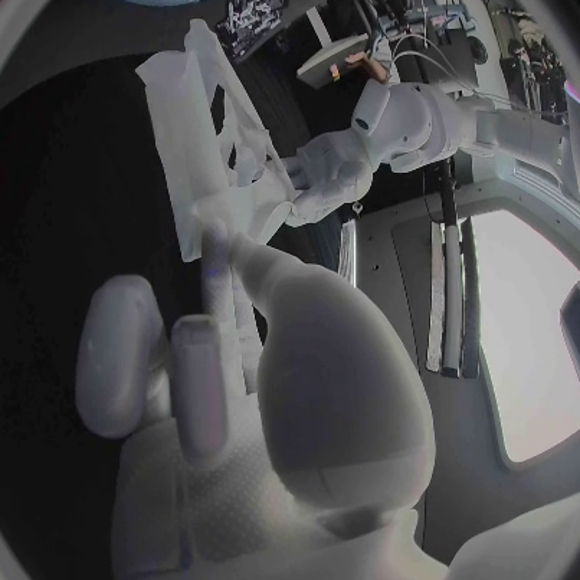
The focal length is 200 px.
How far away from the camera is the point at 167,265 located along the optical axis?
1.632 ft

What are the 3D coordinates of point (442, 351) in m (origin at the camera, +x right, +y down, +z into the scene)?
(0.373, 0.115, 0.380)

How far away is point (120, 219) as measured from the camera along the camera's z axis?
0.38 m

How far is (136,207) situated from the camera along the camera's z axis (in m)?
0.42

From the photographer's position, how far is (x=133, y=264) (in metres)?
0.40

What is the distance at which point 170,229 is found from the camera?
0.52m

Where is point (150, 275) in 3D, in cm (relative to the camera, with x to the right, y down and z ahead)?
(-38.0, -3.6, 44.5)

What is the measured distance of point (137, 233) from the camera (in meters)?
0.42

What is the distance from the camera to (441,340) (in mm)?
390

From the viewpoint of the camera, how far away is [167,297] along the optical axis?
0.49 metres

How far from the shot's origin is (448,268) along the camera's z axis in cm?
43.7
